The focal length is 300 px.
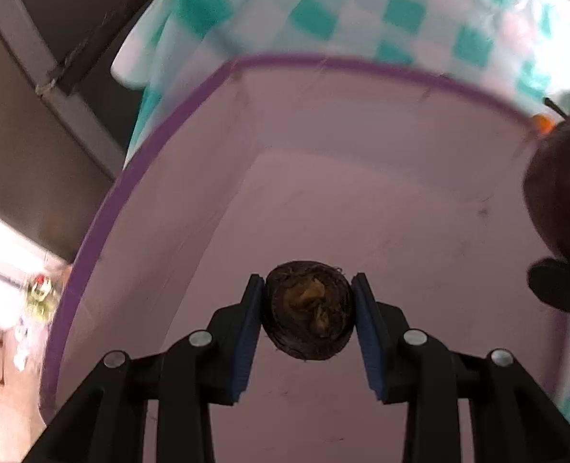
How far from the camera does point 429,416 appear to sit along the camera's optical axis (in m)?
0.050

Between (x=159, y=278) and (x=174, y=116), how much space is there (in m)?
0.124

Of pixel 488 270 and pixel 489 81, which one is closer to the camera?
pixel 488 270

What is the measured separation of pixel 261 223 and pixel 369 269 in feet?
0.341

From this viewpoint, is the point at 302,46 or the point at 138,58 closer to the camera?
the point at 138,58

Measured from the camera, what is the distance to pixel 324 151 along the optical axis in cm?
26.9

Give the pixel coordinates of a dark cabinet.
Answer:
(23, 62)

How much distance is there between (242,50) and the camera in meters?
0.229

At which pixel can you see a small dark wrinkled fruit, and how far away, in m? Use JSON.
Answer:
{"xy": [308, 314], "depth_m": 0.102}

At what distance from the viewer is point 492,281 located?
0.205 meters

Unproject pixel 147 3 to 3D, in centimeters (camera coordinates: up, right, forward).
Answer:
(56.3, -36.8, 52.1)

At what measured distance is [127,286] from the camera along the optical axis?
0.622ft

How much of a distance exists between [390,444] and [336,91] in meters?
0.275

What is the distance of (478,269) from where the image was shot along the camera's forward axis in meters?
0.212

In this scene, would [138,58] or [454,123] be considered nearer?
[454,123]

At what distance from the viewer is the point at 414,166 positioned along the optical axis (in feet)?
0.781

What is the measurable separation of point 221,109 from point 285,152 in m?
0.086

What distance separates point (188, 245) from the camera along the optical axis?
0.246 meters

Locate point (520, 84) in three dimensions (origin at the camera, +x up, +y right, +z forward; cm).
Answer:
(21.3, 34.4, 29.0)
